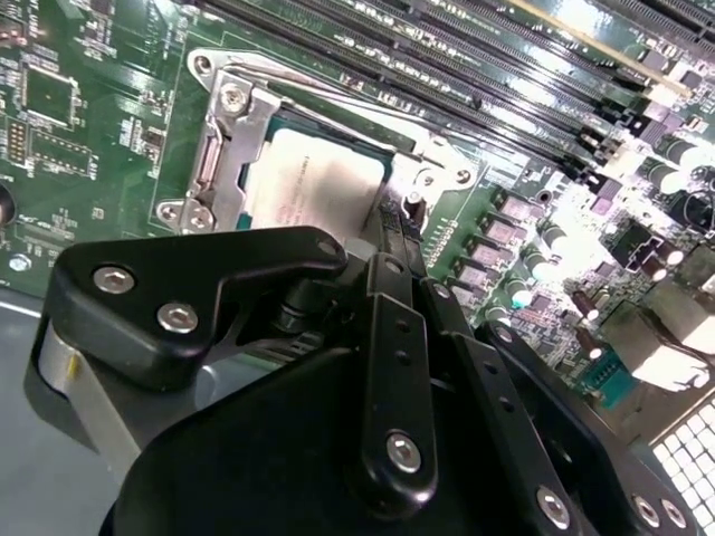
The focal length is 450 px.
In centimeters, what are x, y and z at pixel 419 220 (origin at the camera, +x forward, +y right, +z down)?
(16.2, 2.3, -1.6)

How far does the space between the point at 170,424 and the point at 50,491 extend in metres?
0.14

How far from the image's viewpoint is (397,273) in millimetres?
119

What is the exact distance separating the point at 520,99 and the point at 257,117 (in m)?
0.09

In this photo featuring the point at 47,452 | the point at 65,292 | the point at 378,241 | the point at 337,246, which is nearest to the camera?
the point at 65,292

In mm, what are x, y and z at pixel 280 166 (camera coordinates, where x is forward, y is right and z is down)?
(149, -25, -33)

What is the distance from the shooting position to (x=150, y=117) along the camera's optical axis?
148 millimetres

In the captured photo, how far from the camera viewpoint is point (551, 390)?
103 mm

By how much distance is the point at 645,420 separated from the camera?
18.4cm

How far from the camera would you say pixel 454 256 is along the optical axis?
17.5cm

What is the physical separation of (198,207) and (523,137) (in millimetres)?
116

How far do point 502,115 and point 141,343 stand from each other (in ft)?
0.42

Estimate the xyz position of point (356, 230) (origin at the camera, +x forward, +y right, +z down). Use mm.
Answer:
(162, 0, -13)

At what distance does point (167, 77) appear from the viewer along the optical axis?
142mm

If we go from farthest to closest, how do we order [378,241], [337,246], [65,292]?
[378,241] → [337,246] → [65,292]

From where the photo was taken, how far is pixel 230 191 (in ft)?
0.51

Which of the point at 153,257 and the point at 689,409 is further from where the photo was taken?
the point at 689,409

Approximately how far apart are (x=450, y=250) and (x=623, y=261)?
0.213ft

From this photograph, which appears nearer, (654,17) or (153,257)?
(153,257)

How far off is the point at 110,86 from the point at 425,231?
0.12 metres

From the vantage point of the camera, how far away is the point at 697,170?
0.15 m

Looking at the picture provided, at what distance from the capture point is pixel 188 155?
0.15 meters

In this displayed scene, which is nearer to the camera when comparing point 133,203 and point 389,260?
point 389,260
